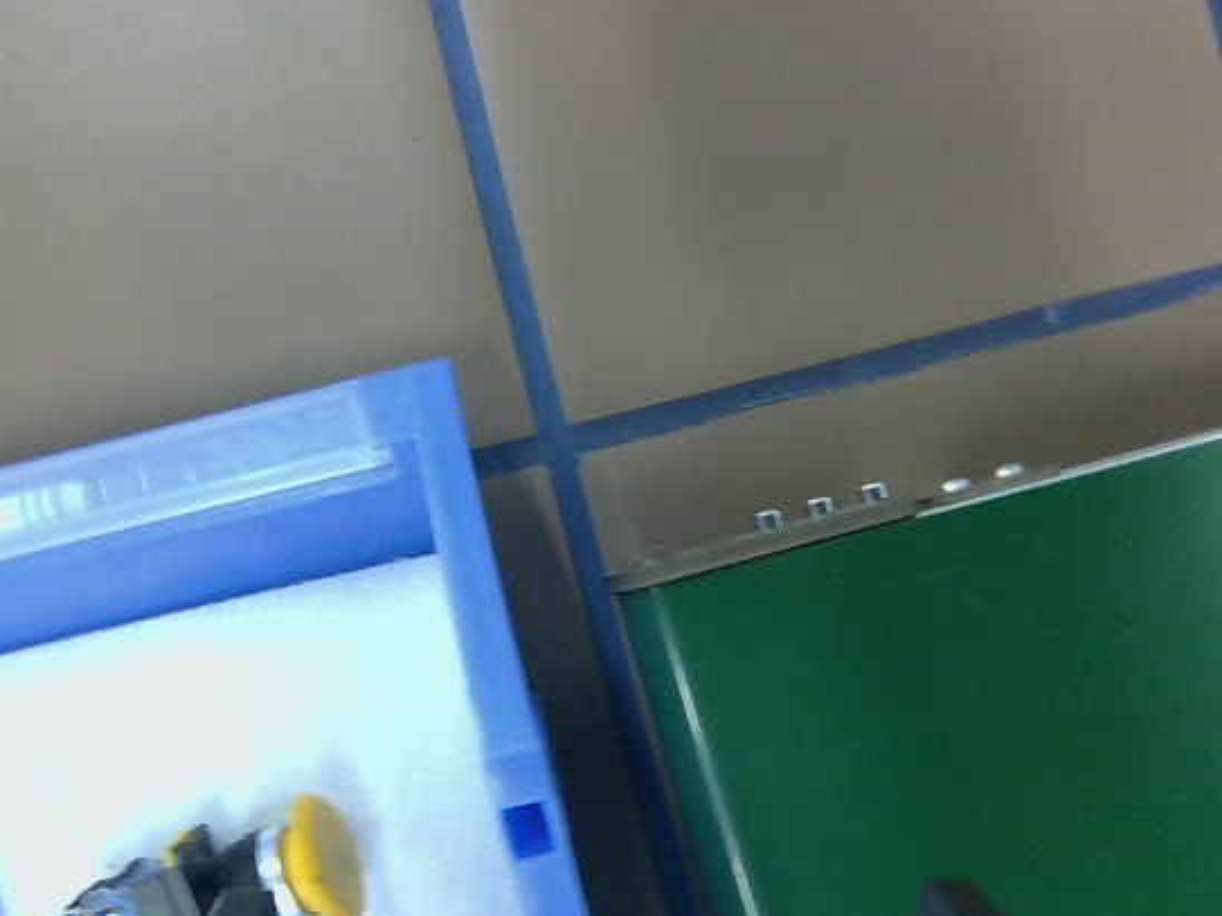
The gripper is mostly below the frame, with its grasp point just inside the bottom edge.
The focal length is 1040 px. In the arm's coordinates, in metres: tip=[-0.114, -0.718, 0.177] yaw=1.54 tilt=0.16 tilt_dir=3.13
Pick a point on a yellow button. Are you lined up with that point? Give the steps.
Yellow button: pixel (318, 847)
Going straight down, the gripper lands at: (575, 846)
Offset right in the image ≈ -0.065 m
Offset up in the image ≈ -0.019 m
Image right, in the arm's axes = (cos(yaw), sin(yaw)) = (cos(1.54), sin(1.54)) = (0.031, 1.000)
Image up, in the arm's axes = (-sin(yaw), cos(yaw)) = (-1.000, 0.031)
Move = offset right × image right + offset up × image up = -0.065 × (0.031, 1.000) + (-0.019) × (-1.000, 0.031) = (0.017, -0.066) m
New position = tip + move = (-0.114, -0.718) + (0.017, -0.066) = (-0.097, -0.784) m
Length of the move = √(0.017² + (-0.066)²) = 0.068 m
Lined up (within 0.02 m)? 0.068 ≥ 0.02, so no
